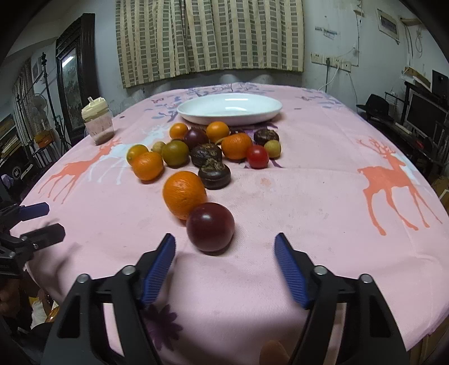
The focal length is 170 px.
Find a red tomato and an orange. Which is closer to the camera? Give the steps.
Red tomato: at (258, 156), depth ≈ 20.7 cm
Orange: at (183, 191), depth ≈ 14.1 cm
Compare the depths: 14.1 < 20.7
Closer: orange
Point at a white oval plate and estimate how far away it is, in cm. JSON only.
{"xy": [236, 109], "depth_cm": 42.2}
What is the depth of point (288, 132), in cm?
30.1
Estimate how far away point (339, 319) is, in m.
0.072
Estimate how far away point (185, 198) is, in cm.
14.0
